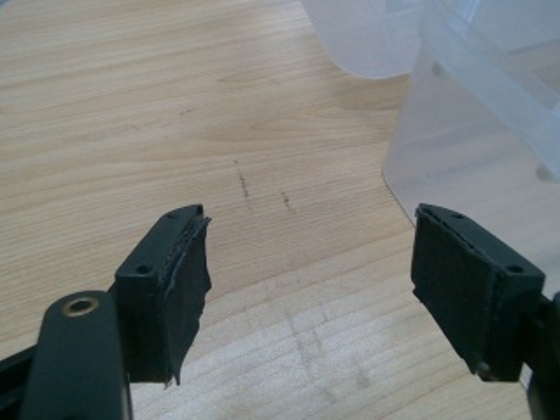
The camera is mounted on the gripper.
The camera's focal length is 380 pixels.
real distance point (88, 361) to point (291, 340) ... 132 mm.
excess range of point (230, 342) relative to point (88, 361) ... 122 mm.
point (482, 315) ↔ point (331, 289) distance ... 118 mm.
distance from camera to point (350, 312) ... 183 mm.
nearer item, point (482, 315) vs point (331, 289) ... Point (482, 315).
